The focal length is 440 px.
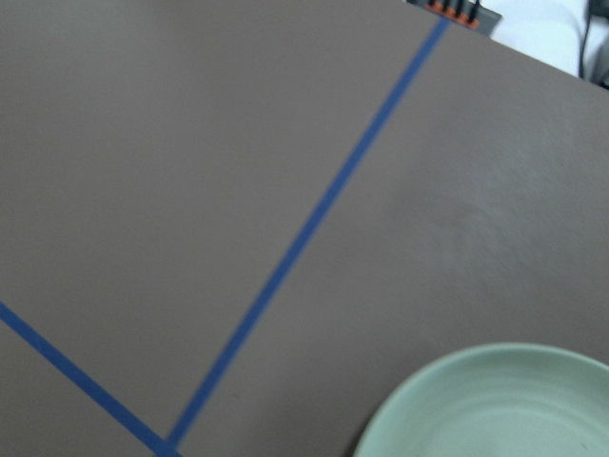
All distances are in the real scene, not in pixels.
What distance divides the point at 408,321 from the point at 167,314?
0.577 ft

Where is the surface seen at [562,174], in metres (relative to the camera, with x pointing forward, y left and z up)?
(0.328, -0.193, 0.039)

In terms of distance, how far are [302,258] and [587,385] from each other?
0.201 meters

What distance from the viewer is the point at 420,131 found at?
0.352m

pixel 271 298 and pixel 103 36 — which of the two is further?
pixel 103 36

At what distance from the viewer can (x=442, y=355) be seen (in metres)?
0.297

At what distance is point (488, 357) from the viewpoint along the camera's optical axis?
0.277 meters

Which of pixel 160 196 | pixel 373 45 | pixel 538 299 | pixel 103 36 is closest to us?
pixel 538 299

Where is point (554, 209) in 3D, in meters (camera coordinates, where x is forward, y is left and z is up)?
(0.320, -0.182, 0.012)

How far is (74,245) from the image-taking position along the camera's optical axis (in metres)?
0.353

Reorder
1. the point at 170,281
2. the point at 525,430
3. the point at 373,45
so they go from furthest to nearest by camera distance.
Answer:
the point at 373,45 → the point at 170,281 → the point at 525,430

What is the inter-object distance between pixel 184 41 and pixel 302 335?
0.936 feet

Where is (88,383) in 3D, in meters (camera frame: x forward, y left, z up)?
(0.316, 0.156, -0.113)

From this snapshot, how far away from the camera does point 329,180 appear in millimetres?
347

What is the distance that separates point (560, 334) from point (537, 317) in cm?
1.8

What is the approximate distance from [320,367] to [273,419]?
1.81 inches

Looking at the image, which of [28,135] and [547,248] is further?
[28,135]

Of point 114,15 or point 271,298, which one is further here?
point 114,15

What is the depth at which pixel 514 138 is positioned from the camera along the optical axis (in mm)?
341

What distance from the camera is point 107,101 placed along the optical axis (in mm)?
392

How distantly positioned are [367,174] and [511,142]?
4.48 inches

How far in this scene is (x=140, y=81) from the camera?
395 mm

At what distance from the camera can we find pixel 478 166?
0.337m
